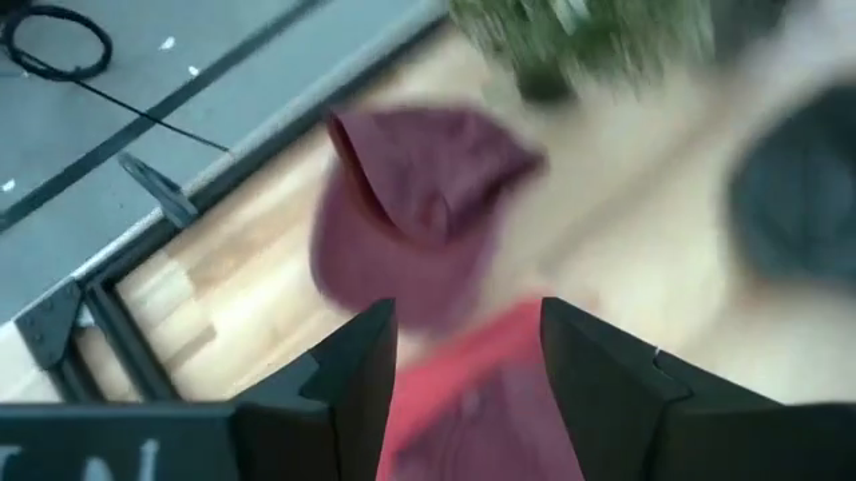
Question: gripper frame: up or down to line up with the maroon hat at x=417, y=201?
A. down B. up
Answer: A

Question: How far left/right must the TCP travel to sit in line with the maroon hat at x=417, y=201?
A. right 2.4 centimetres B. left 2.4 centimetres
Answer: B

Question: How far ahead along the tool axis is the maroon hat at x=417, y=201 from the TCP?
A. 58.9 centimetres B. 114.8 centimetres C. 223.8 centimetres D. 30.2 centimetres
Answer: D

